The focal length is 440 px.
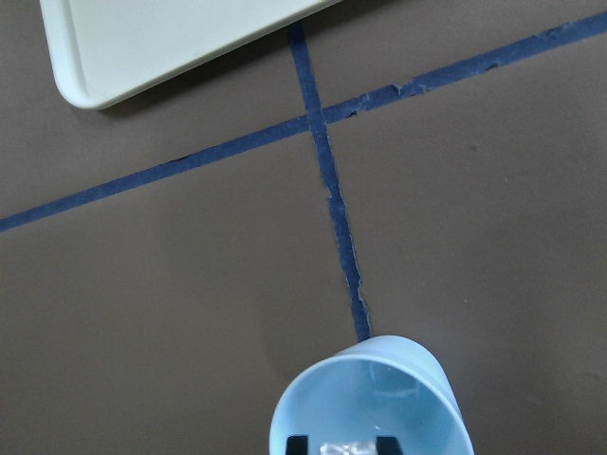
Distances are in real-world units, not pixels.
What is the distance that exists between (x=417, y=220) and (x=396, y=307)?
0.161ft

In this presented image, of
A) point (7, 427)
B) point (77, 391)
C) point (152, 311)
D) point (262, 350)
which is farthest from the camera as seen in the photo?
point (7, 427)

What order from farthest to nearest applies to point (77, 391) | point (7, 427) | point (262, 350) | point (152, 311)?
point (7, 427), point (77, 391), point (152, 311), point (262, 350)

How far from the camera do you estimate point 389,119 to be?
243mm

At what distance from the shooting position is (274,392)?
0.866 feet

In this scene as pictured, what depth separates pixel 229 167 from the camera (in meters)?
0.28

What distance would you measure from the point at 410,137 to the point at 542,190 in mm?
71

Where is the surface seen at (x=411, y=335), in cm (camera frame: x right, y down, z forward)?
(5.8, 5.9, 23.8)

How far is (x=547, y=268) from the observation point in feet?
0.71

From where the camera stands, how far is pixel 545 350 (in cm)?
21.6

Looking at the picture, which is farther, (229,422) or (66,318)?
(66,318)

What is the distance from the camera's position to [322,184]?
25.5 cm

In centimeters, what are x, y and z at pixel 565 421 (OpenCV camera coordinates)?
(12.7, 9.5, 21.3)

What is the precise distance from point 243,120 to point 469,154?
0.14m

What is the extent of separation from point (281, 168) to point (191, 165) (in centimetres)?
6.3

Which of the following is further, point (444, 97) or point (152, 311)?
point (152, 311)

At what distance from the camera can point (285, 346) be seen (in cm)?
26.2

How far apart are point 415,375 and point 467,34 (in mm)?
177

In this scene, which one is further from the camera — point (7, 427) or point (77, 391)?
point (7, 427)

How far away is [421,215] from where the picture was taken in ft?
0.78

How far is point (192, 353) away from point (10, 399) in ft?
0.56

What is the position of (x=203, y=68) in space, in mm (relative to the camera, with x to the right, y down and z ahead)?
(-65, -101, 282)

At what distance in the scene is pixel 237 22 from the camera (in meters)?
0.27
